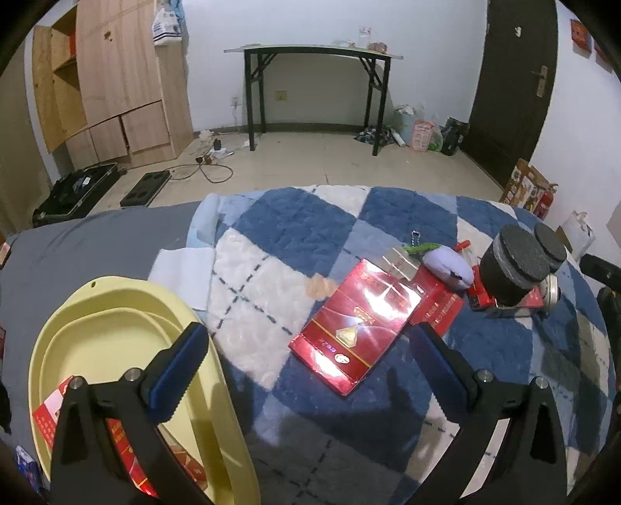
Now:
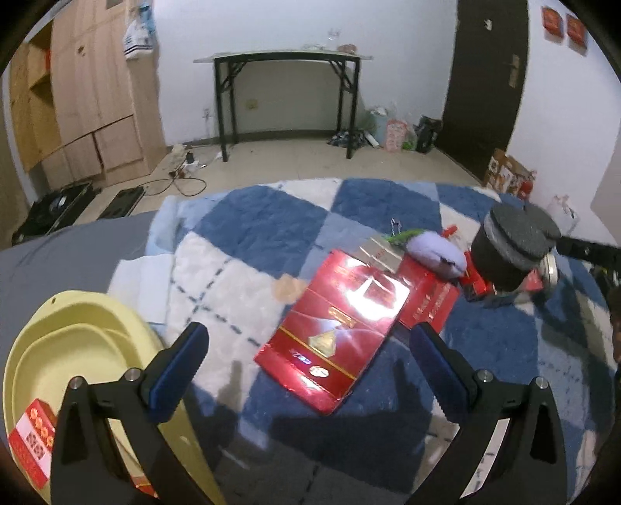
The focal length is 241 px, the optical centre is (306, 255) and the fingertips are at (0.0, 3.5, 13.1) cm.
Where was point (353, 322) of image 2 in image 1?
[372, 321]
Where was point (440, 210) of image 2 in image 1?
[457, 223]
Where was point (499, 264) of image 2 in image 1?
[503, 281]
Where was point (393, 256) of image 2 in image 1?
[411, 266]
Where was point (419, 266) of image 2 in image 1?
[431, 276]
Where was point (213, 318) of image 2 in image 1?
[251, 308]
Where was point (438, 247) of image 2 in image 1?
[449, 262]
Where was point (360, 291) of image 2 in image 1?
[380, 295]
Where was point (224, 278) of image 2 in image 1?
[262, 273]
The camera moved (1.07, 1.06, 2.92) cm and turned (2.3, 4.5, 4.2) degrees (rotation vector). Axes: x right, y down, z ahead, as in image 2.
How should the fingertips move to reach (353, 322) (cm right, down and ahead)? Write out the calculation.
Match in image 1: (372, 321)
Lens distortion: small
Corrected for the turn = (372, 321) rotated by (-2.3, -4.5, -4.2) degrees = (358, 326)
Shift in x = 358 - 353 = 5 px, too small to triangulate
Depth: about 13.1 cm
Right of the camera: about 2.7 cm
Down from the camera: about 3.8 cm
From the fingertips = (right, down, depth) - fingertips = (2.7, 3.8, 13.1) - (0.0, 3.5, 13.1) = (2.7, 0.3, 0.0) cm
Would the fingertips close on that exact spot? maybe
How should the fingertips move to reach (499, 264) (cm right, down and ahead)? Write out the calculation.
Match in image 1: (503, 281)
Lens distortion: too large to triangulate
Depth: about 15.0 cm
Right of the camera: about 16.0 cm
Down from the camera: about 0.7 cm
From the fingertips = (right, down, depth) - fingertips = (16.0, 0.7, 15.0) - (0.0, 3.5, 13.1) = (16.0, -2.8, 1.9) cm
Would the fingertips close on that exact spot? no
